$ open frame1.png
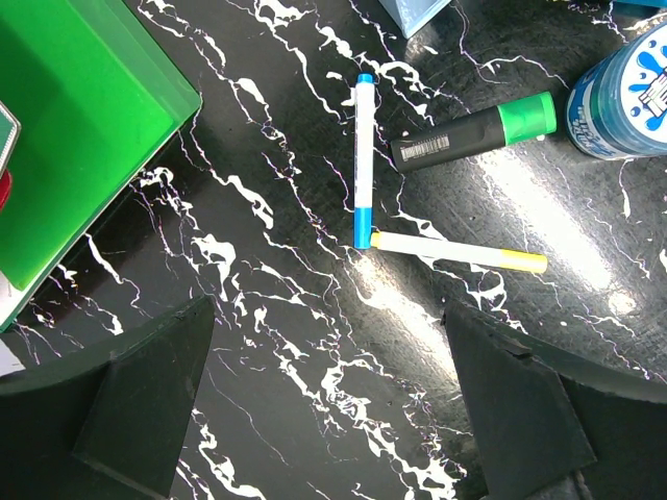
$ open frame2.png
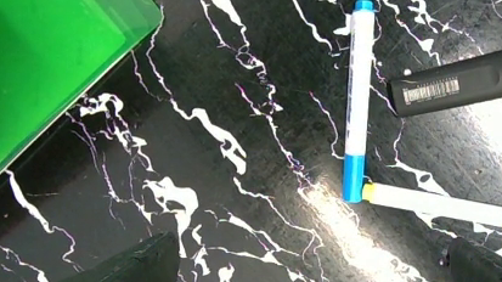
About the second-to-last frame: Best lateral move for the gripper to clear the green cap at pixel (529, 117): left.
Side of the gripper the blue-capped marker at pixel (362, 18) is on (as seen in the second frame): right
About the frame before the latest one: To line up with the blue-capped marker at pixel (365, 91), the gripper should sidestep right.
